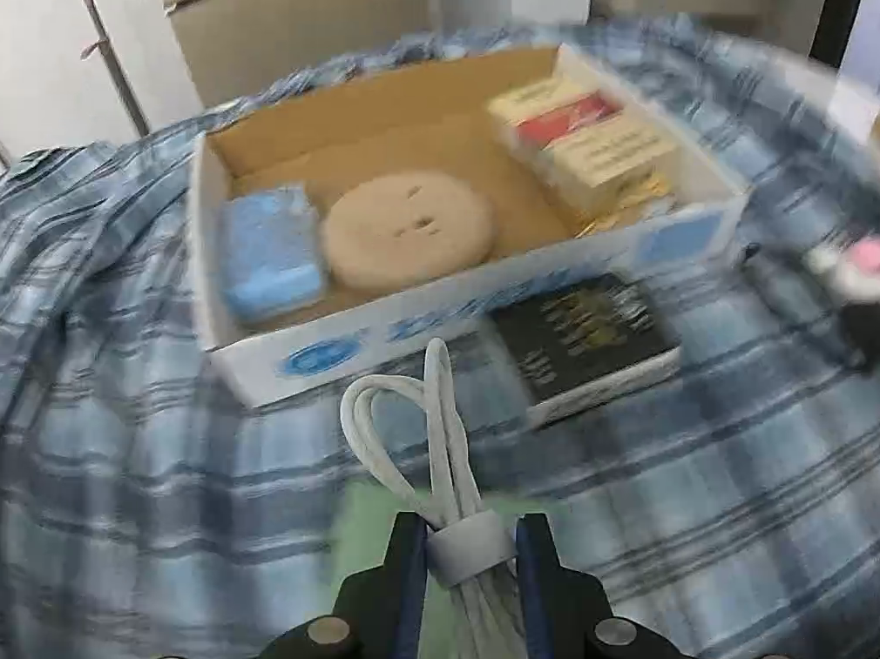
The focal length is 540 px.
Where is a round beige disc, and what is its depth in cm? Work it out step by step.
Pixel: (405, 229)
Opposite edges: (325, 251), (489, 205)
Apparent size = sqrt((489 - 325)**2 + (251 - 205)**2) = 170 px
Actual size ~ 7.9 cm
Distance from the camera = focal length * actual size / apparent size = 540 * 7.9 / 170 = 25.1 cm
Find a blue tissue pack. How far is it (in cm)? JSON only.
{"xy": [274, 272], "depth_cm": 21.4}
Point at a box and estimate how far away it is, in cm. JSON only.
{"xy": [332, 138], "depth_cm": 29.9}
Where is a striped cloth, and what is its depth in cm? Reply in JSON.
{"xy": [61, 508], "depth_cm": 18.6}
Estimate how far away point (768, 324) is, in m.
0.222
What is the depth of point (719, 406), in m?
0.201
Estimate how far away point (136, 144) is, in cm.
32.7
